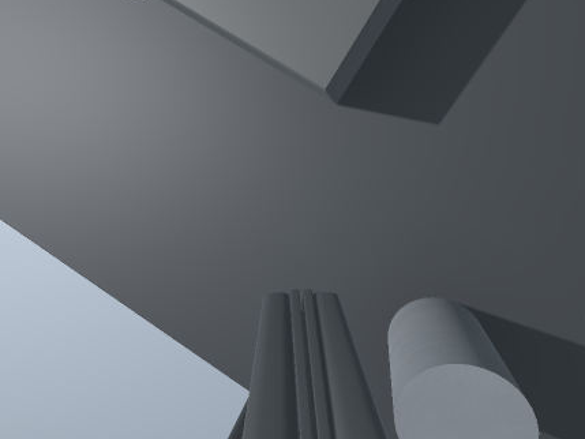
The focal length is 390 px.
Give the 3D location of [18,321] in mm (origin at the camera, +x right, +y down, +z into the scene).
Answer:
(-771, 282, 1063)

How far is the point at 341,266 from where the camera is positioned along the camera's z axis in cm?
19.0

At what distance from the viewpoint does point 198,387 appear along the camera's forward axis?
97.9cm

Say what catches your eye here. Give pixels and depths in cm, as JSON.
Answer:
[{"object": "cylinder", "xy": [457, 397], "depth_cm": 13.2}]

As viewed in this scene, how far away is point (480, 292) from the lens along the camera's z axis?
180 millimetres

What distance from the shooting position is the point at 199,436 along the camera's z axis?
39.47 inches

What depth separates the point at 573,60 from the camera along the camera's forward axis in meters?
0.157

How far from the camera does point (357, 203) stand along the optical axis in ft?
0.601

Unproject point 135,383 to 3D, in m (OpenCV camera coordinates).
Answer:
(-0.409, 0.420, 1.016)

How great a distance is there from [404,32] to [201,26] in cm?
9.5

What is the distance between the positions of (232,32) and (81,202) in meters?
0.136

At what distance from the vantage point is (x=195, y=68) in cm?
18.6

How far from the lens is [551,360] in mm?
180

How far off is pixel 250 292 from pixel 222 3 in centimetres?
13.3
